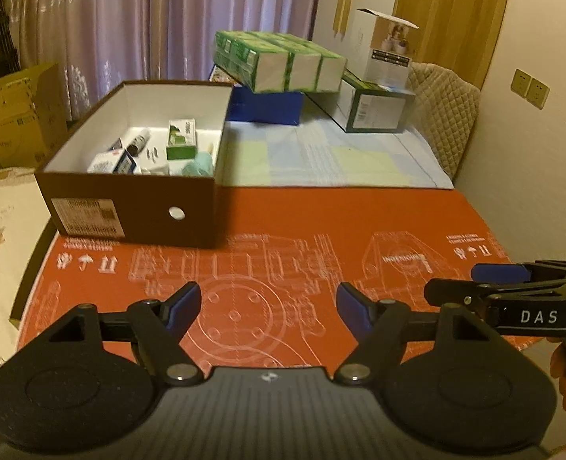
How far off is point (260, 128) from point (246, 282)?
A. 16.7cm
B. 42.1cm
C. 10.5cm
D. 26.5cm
B.
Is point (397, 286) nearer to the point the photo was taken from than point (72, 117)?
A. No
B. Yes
B.
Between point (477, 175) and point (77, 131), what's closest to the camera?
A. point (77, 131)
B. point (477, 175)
A.
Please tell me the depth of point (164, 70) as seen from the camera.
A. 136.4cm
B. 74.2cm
A.
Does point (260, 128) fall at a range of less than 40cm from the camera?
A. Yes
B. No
B.
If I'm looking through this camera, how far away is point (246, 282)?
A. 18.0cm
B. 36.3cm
B.
